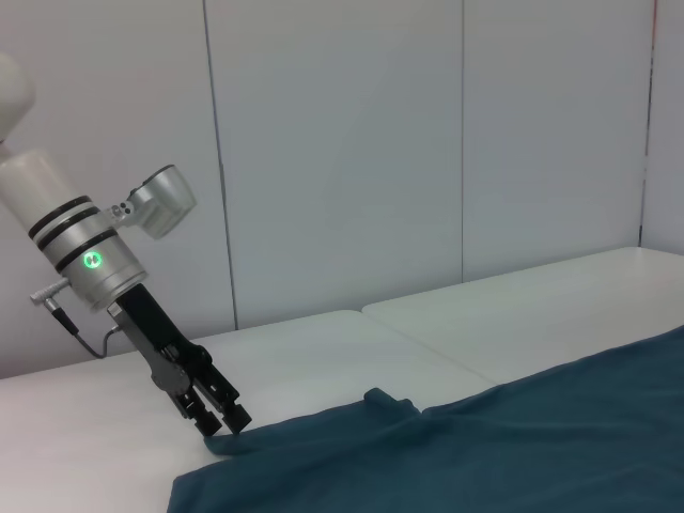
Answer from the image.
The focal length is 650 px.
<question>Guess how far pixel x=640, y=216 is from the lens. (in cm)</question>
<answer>Approx. 120 cm</answer>
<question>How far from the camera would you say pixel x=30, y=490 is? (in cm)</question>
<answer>Approx. 54 cm</answer>
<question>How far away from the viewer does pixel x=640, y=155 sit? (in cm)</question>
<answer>Approx. 116 cm</answer>
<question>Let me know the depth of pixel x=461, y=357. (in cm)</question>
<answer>Approx. 77 cm</answer>
